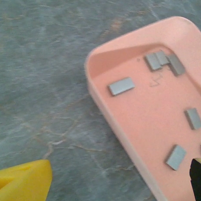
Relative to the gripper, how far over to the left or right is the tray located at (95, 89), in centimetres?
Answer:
left by 2.0 cm
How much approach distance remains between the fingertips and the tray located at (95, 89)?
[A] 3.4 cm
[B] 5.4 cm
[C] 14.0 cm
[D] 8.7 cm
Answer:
B
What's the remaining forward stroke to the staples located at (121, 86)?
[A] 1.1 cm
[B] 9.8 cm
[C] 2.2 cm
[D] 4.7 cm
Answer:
B
